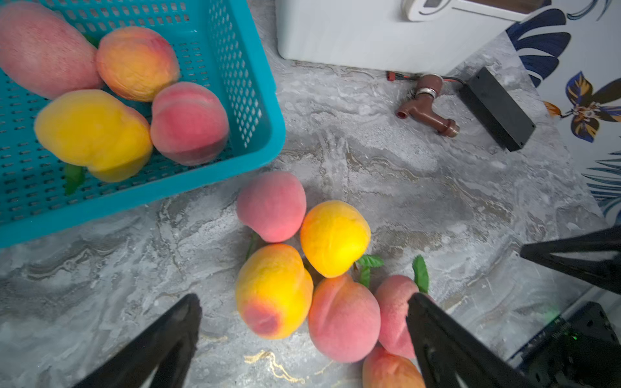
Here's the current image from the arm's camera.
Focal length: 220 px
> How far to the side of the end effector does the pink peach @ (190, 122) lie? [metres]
left 0.107
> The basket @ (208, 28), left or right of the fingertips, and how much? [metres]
left 0.129
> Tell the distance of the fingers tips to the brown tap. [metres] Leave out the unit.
0.348
